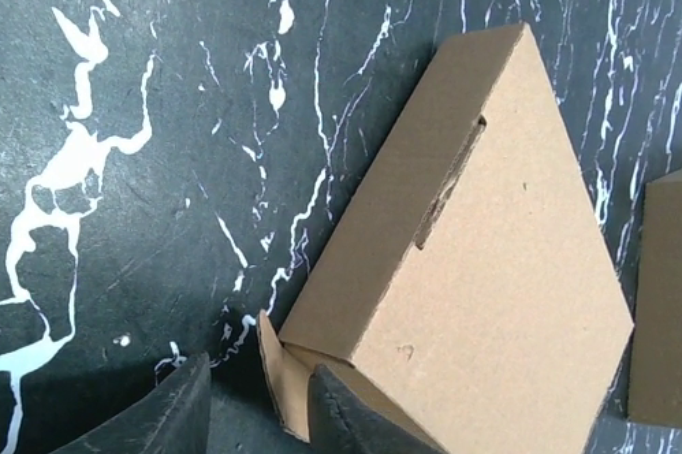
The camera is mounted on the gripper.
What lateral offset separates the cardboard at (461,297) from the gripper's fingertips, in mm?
66 to the right
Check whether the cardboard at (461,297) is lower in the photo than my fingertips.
no
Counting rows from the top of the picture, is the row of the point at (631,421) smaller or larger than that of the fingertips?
larger
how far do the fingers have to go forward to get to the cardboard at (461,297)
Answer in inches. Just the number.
1.3
